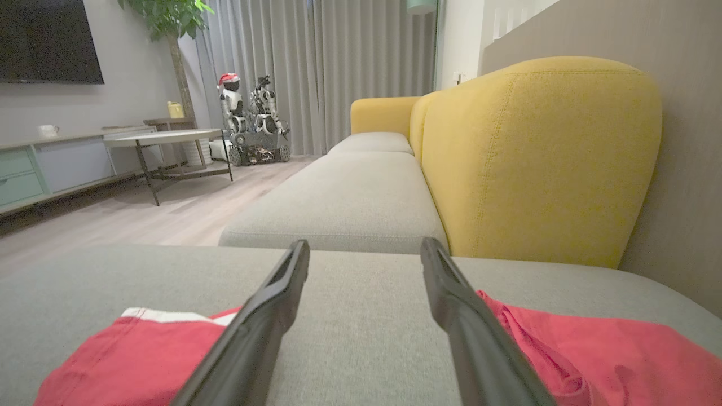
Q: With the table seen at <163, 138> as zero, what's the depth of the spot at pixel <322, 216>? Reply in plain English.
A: Close to -47.1 inches.
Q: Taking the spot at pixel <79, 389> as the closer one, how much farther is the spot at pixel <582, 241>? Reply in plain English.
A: Approximately 12.7 inches.
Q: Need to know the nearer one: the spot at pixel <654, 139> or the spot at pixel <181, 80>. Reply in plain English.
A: The nearer one is the spot at pixel <654, 139>.
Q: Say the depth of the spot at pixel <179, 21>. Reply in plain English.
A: Its depth is about 106.7 inches.
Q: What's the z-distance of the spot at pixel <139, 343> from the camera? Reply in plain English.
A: The camera is 8.8 inches from the spot at pixel <139, 343>.
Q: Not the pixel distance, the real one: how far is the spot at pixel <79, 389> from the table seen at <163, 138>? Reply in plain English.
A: About 85.3 inches.
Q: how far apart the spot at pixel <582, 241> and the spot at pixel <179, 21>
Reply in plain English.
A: Roughly 148.6 inches.
